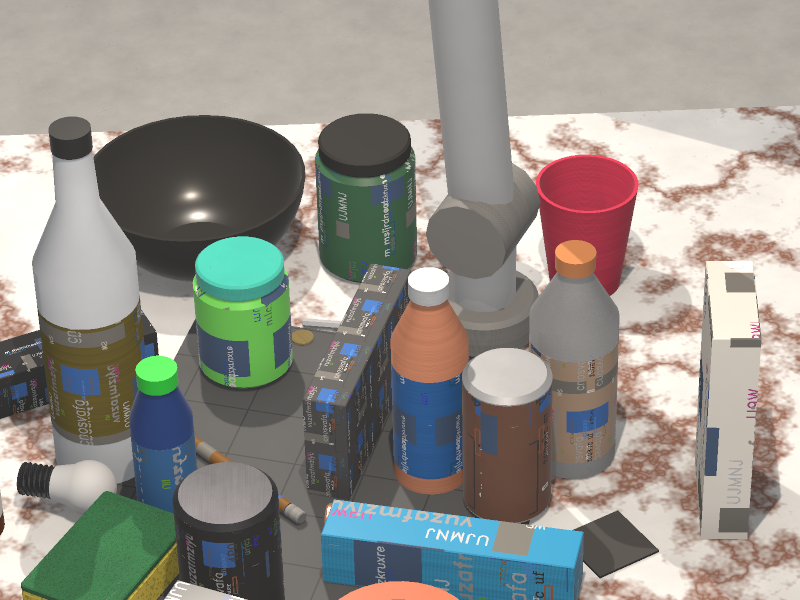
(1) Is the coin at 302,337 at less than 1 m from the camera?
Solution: No.
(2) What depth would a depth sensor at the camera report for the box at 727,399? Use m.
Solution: The range from the camera to the box at 727,399 is 2.01 m.
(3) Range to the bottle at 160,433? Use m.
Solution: From where the picture was taken, the bottle at 160,433 is about 2.04 m away.
